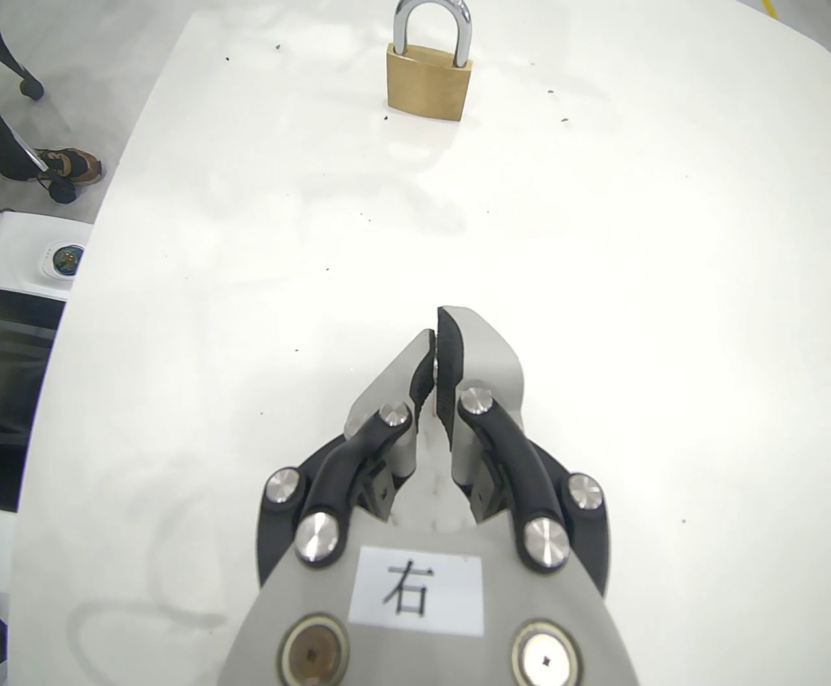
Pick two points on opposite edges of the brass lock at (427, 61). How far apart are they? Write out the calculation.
Physical span ≈ 4.6 cm
Edge pixels: (386, 61), (472, 61)
Span in pixels = 472 − 386 = 86 px
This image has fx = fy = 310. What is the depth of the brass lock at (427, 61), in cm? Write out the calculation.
Distance from the camera = focal length × physical span / span in pixels = 310 × 4.6 / 86 = 16.6 cm
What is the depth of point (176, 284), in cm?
14.8
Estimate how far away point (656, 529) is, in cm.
13.6
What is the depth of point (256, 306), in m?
0.148
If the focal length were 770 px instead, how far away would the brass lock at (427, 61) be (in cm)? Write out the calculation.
Distance from the camera = focal length × physical span / span in pixels = 770 × 4.6 / 86 = 41.2 cm
